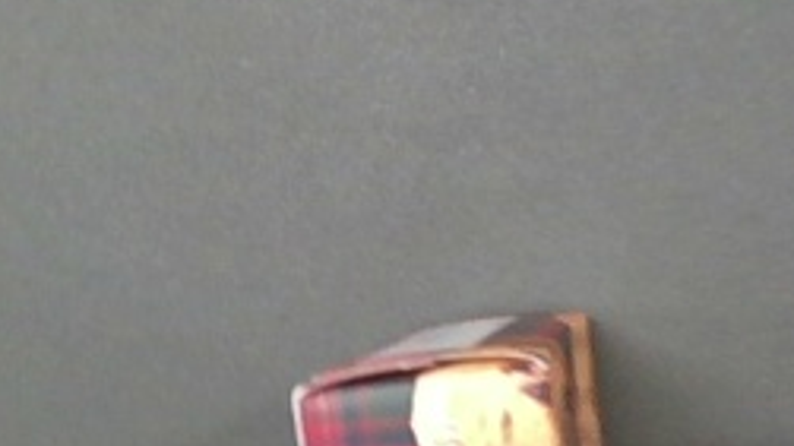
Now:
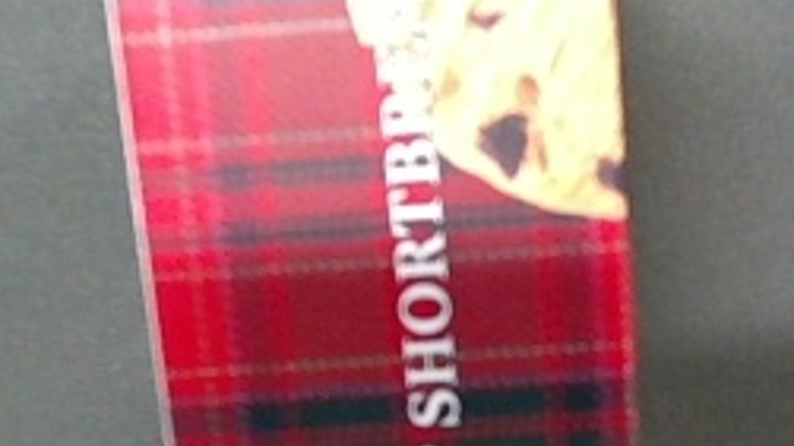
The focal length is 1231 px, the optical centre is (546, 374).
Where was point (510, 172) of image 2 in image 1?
out of view
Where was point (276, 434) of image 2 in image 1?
out of view
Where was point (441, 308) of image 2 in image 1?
out of view
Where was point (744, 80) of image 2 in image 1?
[686, 389]
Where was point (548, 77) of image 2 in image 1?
out of view
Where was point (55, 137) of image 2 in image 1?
[239, 444]
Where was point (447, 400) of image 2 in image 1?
out of view
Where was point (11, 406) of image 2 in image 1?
out of view
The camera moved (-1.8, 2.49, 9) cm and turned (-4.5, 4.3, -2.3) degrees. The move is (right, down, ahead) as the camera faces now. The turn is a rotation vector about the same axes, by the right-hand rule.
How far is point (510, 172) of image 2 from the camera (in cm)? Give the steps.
Match in image 1: out of view, so can't triangulate
Estimated depth ~ 10.4 cm
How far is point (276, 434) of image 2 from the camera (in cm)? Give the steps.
Match in image 1: out of view, so can't triangulate
Estimated depth ~ 10.9 cm
